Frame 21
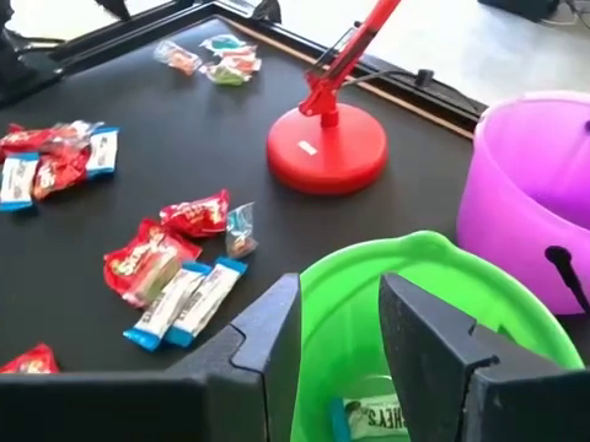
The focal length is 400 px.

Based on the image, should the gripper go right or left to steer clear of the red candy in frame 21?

right

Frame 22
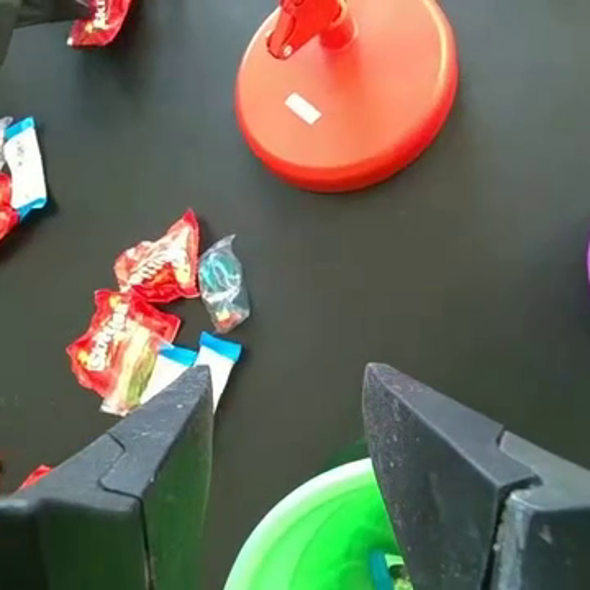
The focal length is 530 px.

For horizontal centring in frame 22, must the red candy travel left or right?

right

